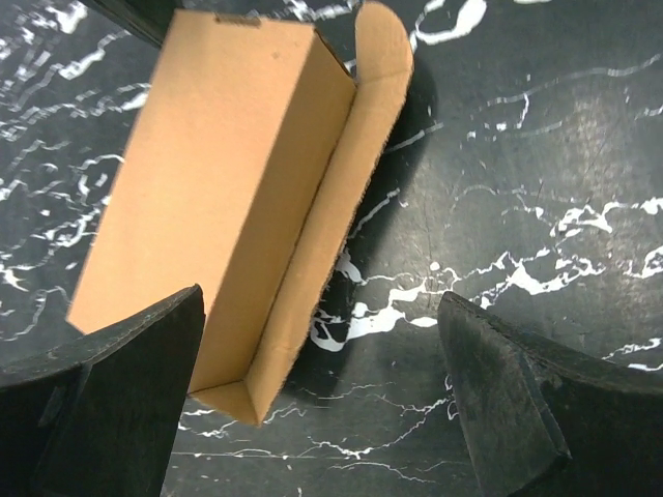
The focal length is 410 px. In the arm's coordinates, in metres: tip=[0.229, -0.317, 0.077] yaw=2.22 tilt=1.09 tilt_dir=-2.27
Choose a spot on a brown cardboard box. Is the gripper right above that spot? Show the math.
Brown cardboard box: pixel (254, 149)
Spot straight below the gripper: (369, 308)
Offset right in the picture ~ -0.035 m
Offset up in the picture ~ 0.069 m
Picture right, in the arm's axes = (cos(yaw), sin(yaw)) = (cos(2.22), sin(2.22)) = (-0.605, 0.797)
Picture up, in the arm's axes = (-sin(yaw), cos(yaw)) = (-0.797, -0.605)
Move = offset right * picture right + offset up * picture up = -0.035 * (-0.605, 0.797) + 0.069 * (-0.797, -0.605) = (-0.034, -0.070) m
Goal = tip + move = (0.229, -0.317) + (-0.034, -0.070) = (0.195, -0.387) m
Distance to move = sqrt((-0.034)**2 + (-0.070)**2) = 0.078 m
Lined up (within 0.02 m)? 0.078 >= 0.02, so no
